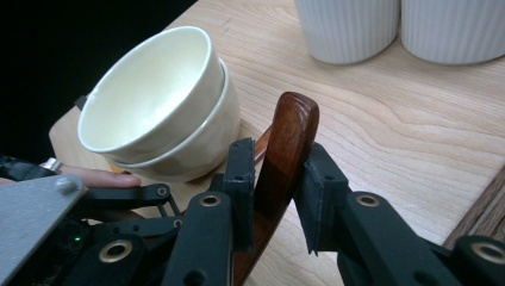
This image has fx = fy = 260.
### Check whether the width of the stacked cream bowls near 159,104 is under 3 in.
no

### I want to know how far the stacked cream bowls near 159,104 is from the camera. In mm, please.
Maybe 246 mm.

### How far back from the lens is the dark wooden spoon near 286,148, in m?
It's 0.086 m away.

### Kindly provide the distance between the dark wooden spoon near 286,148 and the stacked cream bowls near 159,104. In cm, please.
My estimate is 19.2 cm.

